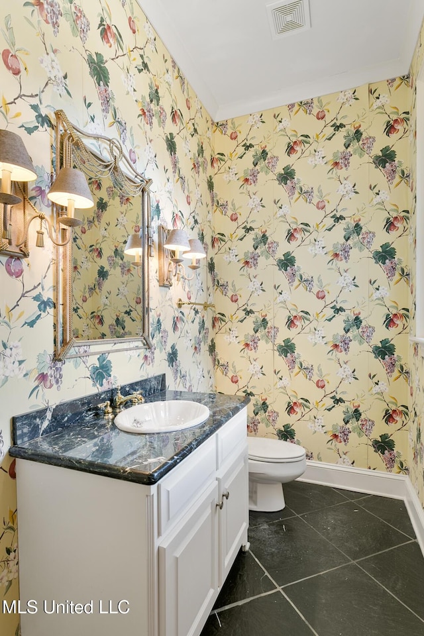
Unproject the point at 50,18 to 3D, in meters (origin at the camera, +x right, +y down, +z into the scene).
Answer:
(-0.59, -1.09, 1.26)

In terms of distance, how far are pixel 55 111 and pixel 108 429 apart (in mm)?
1186

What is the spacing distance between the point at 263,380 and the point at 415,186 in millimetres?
1648

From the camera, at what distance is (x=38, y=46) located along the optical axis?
1.20 meters

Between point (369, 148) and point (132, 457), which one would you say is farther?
point (369, 148)

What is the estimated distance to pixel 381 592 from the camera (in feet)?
5.02

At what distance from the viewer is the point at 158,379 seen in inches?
75.5

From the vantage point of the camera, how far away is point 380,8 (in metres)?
1.92

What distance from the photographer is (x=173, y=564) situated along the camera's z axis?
102 centimetres

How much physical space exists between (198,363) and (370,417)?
49.6 inches

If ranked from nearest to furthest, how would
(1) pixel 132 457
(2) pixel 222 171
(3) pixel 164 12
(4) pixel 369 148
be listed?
(1) pixel 132 457 → (3) pixel 164 12 → (4) pixel 369 148 → (2) pixel 222 171

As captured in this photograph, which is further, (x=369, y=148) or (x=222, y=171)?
(x=222, y=171)

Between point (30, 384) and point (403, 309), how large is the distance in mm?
2247

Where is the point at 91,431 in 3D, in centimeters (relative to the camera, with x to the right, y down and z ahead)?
(-44, 41, 125)

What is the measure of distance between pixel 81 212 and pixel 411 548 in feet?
7.59

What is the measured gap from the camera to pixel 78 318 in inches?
54.1

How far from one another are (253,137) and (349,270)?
129 cm

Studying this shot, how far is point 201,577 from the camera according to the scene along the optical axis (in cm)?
123

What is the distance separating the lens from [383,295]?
2.37 meters

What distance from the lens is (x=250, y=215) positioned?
107 inches

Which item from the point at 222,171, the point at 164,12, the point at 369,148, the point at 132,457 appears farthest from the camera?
the point at 222,171

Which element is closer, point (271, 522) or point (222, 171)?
point (271, 522)

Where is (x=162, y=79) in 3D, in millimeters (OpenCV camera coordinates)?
(-289, -1396, 2018)
